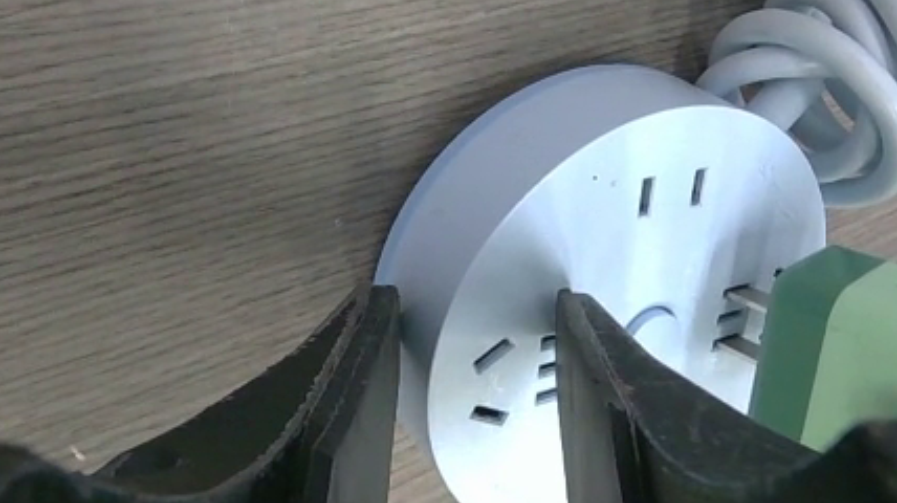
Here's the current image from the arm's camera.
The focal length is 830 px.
So how far away from us is the round socket at column 638, row 242 in this picture, in millimetres? Leave out the unit.
Answer: 157
Estimate how far the round socket at column 638, row 242 sits to the left or right of the gripper tips. Answer in millimetres.
Answer: right 31
